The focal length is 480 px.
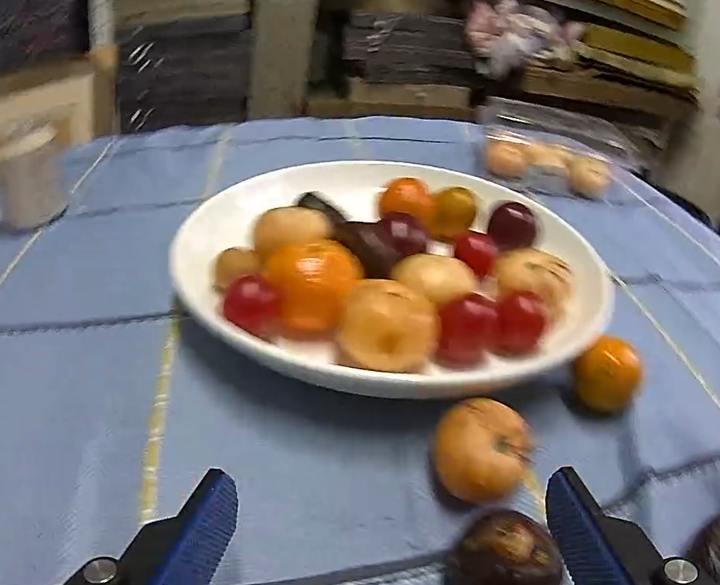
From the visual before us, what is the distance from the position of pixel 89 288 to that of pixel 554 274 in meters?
0.285

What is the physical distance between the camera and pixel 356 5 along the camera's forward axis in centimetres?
119.5

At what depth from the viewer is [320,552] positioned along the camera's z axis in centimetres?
15.0

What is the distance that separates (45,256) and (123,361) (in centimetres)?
16.4

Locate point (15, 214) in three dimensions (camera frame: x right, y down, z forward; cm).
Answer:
(-30.5, -7.9, 33.8)

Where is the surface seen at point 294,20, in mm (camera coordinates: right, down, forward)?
(-193, -767, 1171)

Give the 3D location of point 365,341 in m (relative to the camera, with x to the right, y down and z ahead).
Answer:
(0.002, 0.020, 0.195)

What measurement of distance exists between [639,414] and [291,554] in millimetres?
185

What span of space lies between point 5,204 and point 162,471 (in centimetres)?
32.4

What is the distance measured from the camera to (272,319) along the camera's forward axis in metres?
0.213

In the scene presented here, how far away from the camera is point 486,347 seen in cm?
21.2

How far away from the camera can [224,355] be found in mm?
234

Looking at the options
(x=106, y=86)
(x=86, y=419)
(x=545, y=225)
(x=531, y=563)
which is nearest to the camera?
(x=531, y=563)

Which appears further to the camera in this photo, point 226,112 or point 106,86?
point 226,112

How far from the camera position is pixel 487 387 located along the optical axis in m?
0.182

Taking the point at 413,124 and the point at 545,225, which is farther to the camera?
the point at 413,124

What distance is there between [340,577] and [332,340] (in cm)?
11.6

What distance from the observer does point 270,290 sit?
0.698 feet

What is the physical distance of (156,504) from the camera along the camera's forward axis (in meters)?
0.161

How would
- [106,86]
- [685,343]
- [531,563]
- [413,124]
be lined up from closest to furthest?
1. [531,563]
2. [685,343]
3. [413,124]
4. [106,86]

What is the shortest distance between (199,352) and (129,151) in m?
0.396

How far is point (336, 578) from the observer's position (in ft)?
0.468

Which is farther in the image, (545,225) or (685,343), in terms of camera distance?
(545,225)
